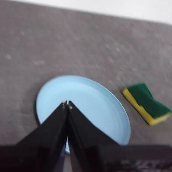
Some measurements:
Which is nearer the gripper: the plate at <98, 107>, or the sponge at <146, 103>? the plate
